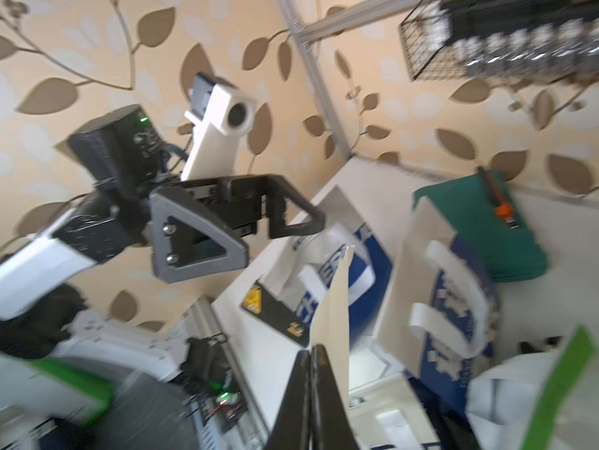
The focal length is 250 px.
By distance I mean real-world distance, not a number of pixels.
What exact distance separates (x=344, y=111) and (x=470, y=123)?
0.388 m

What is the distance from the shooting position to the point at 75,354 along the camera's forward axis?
0.422 meters

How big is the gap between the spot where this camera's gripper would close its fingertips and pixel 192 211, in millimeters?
142

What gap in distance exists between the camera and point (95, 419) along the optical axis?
0.726 meters

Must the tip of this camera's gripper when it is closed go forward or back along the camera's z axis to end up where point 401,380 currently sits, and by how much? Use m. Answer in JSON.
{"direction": "forward", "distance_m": 0.134}

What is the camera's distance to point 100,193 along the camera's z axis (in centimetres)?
28.3

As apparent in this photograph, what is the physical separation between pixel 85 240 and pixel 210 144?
187 millimetres

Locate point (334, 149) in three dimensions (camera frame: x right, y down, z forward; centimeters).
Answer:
(14.3, -28.2, 99.0)

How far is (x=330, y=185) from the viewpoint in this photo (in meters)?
0.916

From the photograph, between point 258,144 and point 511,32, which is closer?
point 511,32

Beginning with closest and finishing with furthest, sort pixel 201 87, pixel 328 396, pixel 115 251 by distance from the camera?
1. pixel 328 396
2. pixel 201 87
3. pixel 115 251

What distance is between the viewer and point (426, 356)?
28.2 cm

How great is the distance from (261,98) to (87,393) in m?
0.906

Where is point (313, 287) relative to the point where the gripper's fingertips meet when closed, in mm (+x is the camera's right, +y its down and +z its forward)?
(21, 48, 324)

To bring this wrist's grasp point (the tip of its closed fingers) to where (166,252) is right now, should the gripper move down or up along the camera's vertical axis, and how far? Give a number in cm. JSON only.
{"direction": "up", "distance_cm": 2.8}

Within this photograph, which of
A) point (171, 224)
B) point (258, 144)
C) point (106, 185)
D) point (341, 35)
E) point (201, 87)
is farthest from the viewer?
point (258, 144)

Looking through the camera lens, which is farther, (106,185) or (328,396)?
(106,185)

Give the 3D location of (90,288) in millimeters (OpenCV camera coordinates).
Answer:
(-549, 154, 680)

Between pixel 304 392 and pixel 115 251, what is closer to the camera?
pixel 304 392

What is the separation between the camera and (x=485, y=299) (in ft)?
1.095

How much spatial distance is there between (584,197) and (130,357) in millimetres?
912

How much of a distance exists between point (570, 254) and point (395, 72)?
498mm

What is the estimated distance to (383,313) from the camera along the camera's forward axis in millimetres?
269

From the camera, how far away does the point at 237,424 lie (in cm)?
54.2

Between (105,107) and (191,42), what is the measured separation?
25.2 cm

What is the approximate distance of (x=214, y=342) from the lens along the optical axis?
71.0 cm

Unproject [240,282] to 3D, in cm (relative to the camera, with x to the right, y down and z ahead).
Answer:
(-19.2, 17.4, 83.0)
